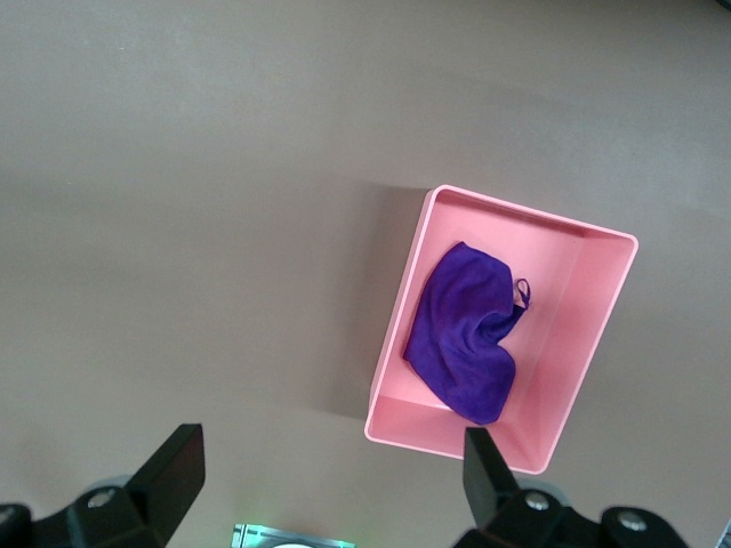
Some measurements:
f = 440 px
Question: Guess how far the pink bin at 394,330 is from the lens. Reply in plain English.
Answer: Around 519 millimeters.

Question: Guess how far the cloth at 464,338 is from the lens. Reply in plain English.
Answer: Around 580 millimeters.

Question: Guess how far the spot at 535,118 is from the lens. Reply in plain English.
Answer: Around 549 millimeters.

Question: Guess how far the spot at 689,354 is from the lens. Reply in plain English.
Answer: Around 632 millimeters.

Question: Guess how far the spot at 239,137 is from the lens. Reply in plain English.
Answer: Around 547 millimeters.

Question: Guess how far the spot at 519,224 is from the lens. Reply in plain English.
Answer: Around 582 millimeters.

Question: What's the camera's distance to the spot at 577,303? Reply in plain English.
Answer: That's 572 millimeters.

